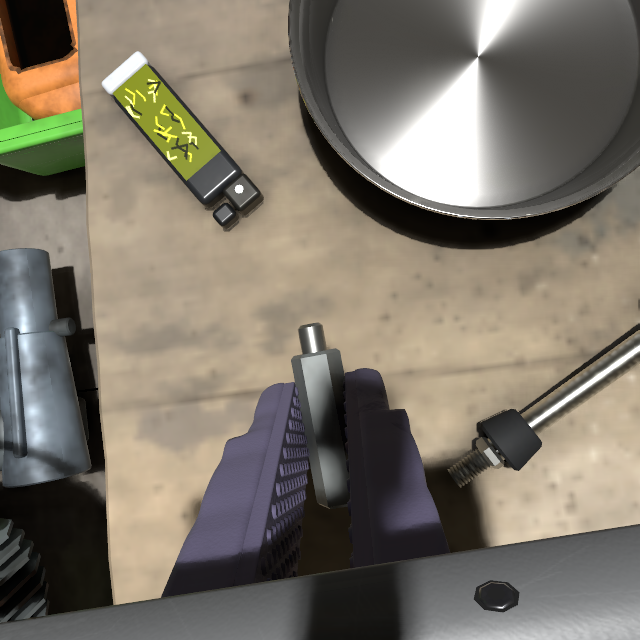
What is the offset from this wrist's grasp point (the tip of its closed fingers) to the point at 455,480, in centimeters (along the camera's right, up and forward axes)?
(5.1, -3.4, 4.2)

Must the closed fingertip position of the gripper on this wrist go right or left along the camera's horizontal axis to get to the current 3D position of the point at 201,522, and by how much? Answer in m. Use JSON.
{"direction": "left", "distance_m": 0.025}

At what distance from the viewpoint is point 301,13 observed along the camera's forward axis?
8.51 inches

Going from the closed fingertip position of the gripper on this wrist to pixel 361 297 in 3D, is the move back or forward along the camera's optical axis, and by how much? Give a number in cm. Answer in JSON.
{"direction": "forward", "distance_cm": 6.2}

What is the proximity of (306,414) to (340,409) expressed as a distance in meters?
0.011

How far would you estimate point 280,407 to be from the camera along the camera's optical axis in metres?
0.161

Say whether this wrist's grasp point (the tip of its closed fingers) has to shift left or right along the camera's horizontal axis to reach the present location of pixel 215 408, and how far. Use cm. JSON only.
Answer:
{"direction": "left", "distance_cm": 4.8}

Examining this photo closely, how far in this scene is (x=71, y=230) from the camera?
1.678 ft

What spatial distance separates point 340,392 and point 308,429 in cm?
1.5

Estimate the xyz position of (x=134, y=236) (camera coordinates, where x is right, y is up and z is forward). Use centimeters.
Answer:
(-8.3, 3.7, 25.6)

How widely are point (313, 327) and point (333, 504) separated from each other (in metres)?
0.054

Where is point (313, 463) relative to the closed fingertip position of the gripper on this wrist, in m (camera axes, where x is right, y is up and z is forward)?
(-0.004, -0.015, -0.006)

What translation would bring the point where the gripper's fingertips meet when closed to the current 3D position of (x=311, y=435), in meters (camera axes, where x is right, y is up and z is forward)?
(-0.005, -0.006, -0.008)

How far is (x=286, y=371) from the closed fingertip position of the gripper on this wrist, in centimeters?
6.6

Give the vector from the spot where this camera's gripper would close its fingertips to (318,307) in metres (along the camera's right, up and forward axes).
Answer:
(-0.003, 0.035, 0.064)

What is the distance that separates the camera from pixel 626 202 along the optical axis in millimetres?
239

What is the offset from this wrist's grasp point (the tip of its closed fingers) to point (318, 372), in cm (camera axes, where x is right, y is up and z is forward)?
(-0.3, 1.3, -1.0)

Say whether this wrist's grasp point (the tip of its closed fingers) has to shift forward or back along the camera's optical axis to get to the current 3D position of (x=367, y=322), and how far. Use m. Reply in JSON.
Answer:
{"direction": "forward", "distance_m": 0.061}

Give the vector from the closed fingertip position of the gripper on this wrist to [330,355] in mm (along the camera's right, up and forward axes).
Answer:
(1, 18, -8)

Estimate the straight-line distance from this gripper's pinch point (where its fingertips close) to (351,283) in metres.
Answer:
0.078
